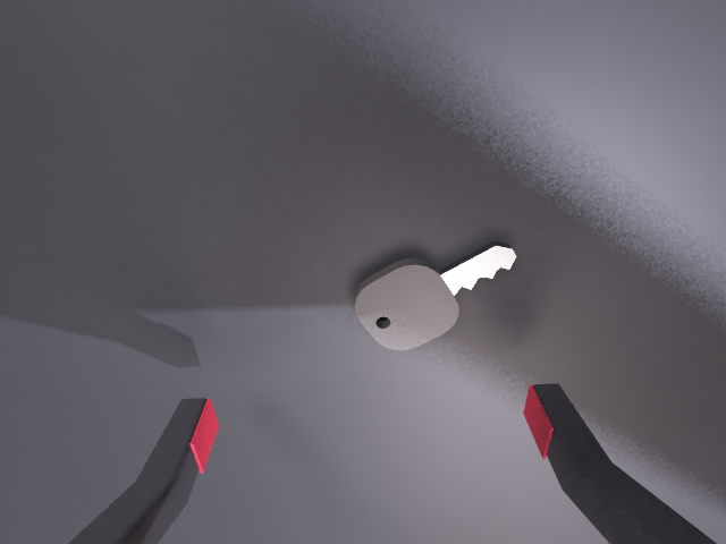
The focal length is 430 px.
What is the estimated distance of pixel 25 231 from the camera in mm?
106

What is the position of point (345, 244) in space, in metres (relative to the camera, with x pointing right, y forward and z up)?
(-0.004, 0.109, 0.007)

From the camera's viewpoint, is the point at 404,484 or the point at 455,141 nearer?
the point at 455,141

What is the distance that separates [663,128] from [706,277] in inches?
1.81

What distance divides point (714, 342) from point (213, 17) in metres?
0.155

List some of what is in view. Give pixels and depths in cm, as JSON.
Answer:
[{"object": "key", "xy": [422, 296], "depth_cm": 11.3}]

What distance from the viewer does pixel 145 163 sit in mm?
98

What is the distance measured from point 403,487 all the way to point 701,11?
160 millimetres

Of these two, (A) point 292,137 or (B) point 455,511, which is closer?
(A) point 292,137

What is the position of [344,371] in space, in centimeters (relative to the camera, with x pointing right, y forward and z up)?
(-0.6, 13.1, -3.0)

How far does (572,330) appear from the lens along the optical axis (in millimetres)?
123

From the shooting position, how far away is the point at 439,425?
14.3cm

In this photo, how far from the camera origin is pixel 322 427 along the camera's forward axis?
144 millimetres

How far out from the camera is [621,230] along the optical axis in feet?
0.352

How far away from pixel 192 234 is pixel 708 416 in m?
0.170

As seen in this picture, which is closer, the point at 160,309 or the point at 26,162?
the point at 26,162

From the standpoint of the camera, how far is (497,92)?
0.091 metres

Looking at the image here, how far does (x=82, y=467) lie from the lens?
0.503 feet
